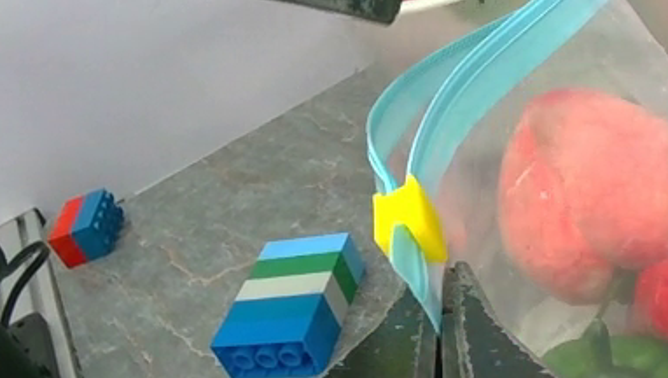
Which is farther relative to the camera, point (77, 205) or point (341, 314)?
point (77, 205)

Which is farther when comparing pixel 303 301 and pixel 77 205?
pixel 77 205

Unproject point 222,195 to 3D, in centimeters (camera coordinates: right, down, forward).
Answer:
(-9.4, 0.5, 68.9)

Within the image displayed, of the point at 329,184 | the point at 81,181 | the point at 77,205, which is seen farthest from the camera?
the point at 81,181

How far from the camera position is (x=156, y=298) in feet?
1.950

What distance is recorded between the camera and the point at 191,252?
630 mm

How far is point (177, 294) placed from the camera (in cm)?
58.6

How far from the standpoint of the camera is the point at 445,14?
0.481m

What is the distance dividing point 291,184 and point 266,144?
0.096 metres

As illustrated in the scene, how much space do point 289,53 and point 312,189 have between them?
10.30 inches

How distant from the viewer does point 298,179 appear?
2.174ft

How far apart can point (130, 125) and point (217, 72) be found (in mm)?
104

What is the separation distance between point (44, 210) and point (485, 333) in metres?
0.776

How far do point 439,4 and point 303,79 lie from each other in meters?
0.409

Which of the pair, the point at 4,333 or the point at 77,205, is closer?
the point at 4,333

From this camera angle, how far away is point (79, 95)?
786 millimetres

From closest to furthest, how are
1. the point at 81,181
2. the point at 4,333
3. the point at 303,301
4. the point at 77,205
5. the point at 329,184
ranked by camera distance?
the point at 303,301, the point at 4,333, the point at 329,184, the point at 77,205, the point at 81,181

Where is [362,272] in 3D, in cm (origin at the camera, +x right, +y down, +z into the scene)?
(2.1, 5.6, 51.4)

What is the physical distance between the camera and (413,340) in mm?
102

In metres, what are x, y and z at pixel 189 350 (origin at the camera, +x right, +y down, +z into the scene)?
(-0.093, 0.108, 0.524)

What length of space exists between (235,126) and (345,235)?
0.381 m

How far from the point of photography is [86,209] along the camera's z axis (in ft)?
2.266

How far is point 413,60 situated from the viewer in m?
0.524
